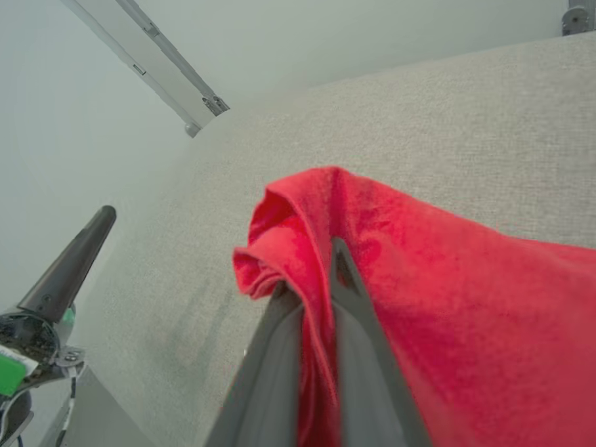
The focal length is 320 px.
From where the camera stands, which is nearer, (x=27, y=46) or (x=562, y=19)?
(x=562, y=19)

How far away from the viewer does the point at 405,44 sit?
2.137 feet

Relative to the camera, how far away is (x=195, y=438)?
10.52 inches

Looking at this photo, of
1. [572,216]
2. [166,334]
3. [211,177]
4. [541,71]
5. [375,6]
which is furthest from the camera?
[375,6]

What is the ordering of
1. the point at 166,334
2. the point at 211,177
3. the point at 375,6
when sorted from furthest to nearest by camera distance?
the point at 375,6 → the point at 211,177 → the point at 166,334

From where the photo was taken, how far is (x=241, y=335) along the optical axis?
0.29 m

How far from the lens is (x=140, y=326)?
381 mm

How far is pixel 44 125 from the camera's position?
754 mm

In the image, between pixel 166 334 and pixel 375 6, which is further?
pixel 375 6

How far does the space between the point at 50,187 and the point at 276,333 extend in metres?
0.90

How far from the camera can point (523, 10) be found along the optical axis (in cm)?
50.4

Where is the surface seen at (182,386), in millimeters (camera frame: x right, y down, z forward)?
(-106, 151, 301)

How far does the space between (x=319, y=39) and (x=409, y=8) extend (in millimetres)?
218

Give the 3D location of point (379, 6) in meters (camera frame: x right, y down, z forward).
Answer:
(0.158, -0.421, 0.615)

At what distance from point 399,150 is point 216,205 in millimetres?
237

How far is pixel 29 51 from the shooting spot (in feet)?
2.40

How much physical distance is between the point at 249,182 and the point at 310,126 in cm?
10.6

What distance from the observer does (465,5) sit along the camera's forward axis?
541 millimetres

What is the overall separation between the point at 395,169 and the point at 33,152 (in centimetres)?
82.8

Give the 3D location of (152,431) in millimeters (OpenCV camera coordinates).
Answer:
(-134, 192, 299)

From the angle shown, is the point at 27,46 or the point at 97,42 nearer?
the point at 27,46

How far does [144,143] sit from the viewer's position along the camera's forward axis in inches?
37.41

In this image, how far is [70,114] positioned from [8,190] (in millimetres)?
233
